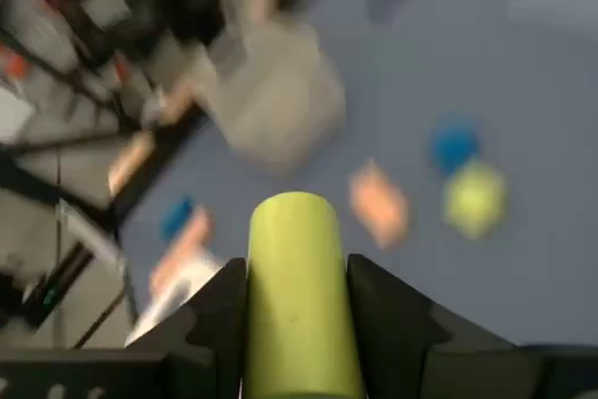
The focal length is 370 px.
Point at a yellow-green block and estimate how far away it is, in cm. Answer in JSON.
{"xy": [303, 367], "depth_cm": 7.5}
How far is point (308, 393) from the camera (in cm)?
7.2
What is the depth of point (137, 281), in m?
0.553
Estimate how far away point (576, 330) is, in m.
0.215
